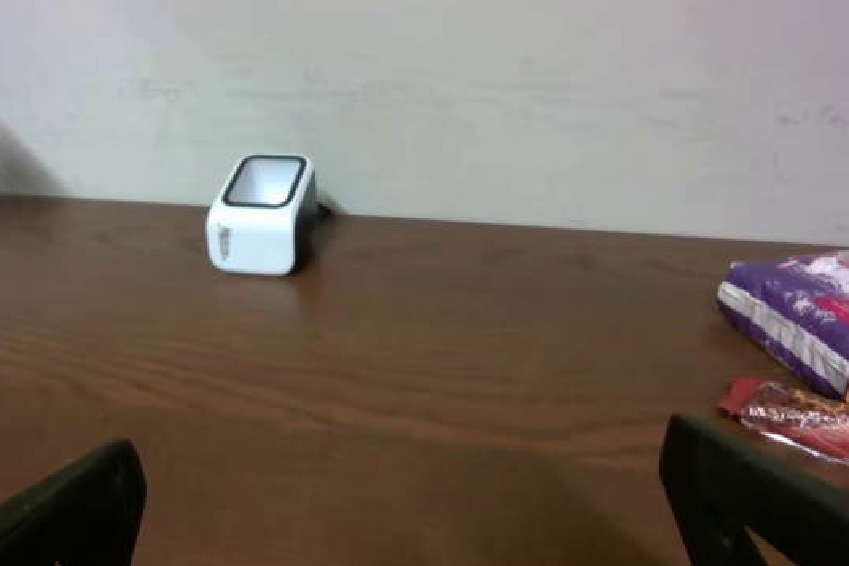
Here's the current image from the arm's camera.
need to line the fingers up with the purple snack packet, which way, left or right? Right.
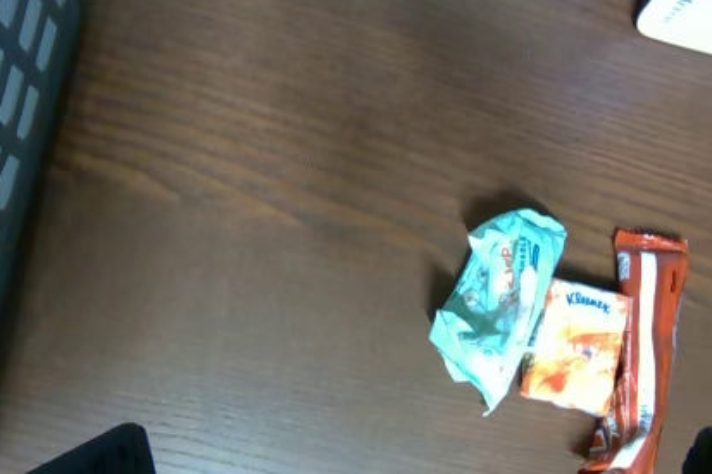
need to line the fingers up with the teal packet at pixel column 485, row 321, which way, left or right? Right.
